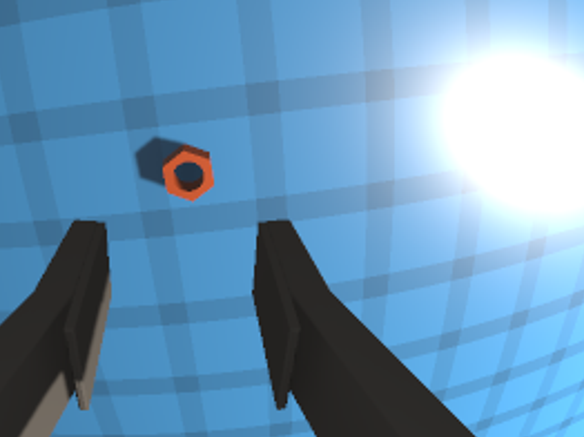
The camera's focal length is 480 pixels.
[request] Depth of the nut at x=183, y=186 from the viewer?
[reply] about 195 mm
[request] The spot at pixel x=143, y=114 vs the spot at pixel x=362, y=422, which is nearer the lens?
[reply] the spot at pixel x=362, y=422
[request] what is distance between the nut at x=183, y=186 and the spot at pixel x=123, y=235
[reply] about 38 mm
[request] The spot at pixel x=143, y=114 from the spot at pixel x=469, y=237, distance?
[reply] about 172 mm
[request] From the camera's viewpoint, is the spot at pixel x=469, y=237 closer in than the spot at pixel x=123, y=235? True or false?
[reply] false
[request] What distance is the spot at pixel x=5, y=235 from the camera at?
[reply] about 195 mm
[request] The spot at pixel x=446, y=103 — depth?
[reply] about 208 mm
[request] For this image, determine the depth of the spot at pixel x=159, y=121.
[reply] about 186 mm
